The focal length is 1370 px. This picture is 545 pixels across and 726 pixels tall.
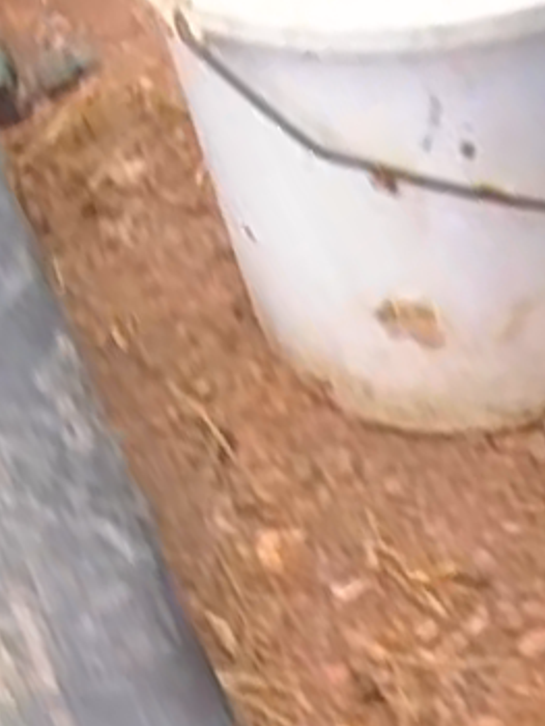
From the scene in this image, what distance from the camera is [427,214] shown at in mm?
537

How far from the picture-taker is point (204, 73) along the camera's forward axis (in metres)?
0.529

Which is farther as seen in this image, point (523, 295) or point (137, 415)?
point (137, 415)

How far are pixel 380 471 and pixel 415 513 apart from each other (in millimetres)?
27

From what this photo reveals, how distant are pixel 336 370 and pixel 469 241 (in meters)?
0.120

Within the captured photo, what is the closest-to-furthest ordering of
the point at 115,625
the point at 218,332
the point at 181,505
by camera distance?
1. the point at 115,625
2. the point at 181,505
3. the point at 218,332

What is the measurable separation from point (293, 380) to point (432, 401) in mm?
80

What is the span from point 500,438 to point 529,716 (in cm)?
14.2

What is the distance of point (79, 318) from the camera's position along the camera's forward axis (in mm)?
721

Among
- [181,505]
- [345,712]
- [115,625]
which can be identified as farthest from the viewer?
[181,505]

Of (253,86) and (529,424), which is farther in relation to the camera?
(529,424)

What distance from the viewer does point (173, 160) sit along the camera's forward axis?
85.6 cm

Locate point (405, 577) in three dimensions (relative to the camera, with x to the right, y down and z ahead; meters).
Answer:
(0.056, 0.091, 0.577)

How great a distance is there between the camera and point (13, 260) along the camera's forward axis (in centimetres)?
57.9

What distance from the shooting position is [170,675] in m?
0.455

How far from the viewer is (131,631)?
0.467 m

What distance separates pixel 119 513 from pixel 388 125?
17.4 cm

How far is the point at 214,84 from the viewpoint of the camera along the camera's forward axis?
0.529m

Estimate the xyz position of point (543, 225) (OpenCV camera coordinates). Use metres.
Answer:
(0.108, -0.054, 0.544)

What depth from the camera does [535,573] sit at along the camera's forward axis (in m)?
0.584

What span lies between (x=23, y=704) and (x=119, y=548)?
0.226 ft

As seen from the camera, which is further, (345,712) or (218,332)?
(218,332)

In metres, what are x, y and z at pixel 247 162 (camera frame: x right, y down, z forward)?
(-0.010, -0.082, 0.562)
